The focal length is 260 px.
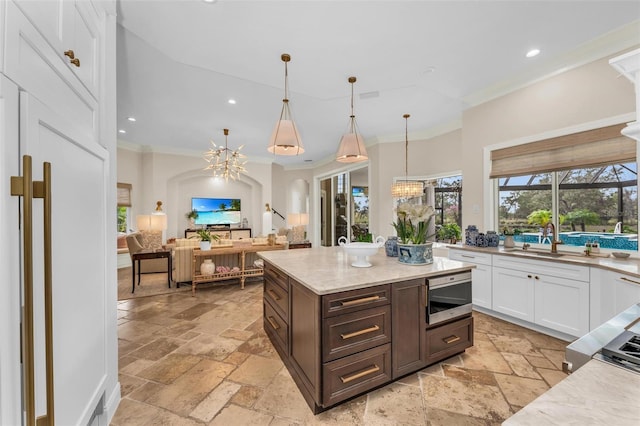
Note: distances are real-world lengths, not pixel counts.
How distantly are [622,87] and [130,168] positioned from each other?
28.3 feet

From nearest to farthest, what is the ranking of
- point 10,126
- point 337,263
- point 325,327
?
point 10,126
point 325,327
point 337,263

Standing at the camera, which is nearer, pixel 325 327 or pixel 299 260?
pixel 325 327

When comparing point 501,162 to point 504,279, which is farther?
point 501,162

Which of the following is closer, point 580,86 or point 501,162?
point 580,86

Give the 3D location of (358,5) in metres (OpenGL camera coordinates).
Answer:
(0.31, 1.65, -2.06)

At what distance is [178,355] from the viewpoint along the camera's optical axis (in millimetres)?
2363

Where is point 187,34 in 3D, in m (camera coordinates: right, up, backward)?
(-1.23, 1.66, -2.42)

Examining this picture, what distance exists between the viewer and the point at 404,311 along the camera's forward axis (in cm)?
185

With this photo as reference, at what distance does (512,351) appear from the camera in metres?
2.41

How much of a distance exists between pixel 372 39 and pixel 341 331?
2569 millimetres

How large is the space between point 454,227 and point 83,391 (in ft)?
16.5

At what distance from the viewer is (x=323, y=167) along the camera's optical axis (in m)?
8.23

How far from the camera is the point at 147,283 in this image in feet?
15.5

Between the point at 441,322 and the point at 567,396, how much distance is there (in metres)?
1.63

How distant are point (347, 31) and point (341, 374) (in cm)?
276

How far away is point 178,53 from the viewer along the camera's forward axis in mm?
2734

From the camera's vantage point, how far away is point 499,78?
3.27 m

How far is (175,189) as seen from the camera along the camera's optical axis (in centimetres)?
741

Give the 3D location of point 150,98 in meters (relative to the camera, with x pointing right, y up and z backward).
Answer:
(-2.61, 1.76, -4.00)

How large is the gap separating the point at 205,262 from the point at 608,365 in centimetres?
453

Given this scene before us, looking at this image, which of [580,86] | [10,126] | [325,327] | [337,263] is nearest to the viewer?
[10,126]

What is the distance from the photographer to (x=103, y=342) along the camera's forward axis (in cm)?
157
